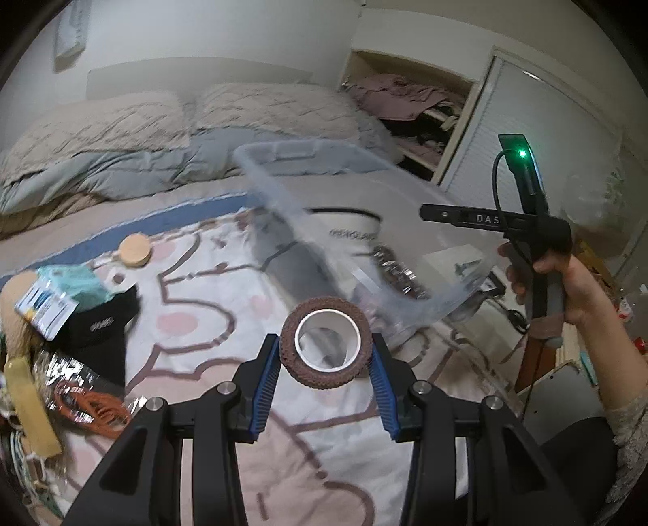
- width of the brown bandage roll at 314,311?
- About 4 cm
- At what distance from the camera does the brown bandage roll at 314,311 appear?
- About 12 cm
